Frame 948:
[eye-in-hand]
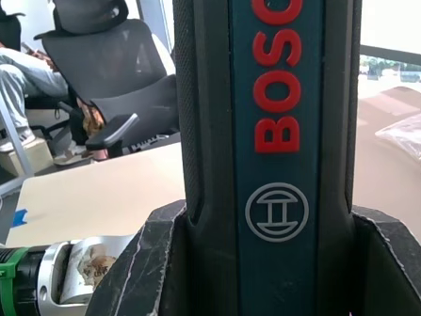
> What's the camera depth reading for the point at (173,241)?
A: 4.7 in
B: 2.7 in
B
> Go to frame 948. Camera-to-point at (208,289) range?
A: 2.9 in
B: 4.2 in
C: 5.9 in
A
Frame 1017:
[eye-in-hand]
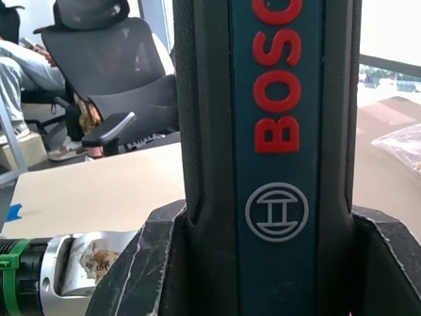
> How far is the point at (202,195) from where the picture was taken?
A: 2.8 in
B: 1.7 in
A
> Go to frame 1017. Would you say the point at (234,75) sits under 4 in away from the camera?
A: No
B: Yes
B
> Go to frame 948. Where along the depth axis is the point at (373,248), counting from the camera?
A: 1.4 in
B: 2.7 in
B
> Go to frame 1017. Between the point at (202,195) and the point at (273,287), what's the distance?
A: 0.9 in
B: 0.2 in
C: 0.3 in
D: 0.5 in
A
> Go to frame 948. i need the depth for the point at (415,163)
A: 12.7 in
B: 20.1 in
B
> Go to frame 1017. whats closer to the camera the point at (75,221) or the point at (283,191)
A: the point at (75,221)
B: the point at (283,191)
B
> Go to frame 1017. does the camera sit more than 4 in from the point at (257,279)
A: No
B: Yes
A
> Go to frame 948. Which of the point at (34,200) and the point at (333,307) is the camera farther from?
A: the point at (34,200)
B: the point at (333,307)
A
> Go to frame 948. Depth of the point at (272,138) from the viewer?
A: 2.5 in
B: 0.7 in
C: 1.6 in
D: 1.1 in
A
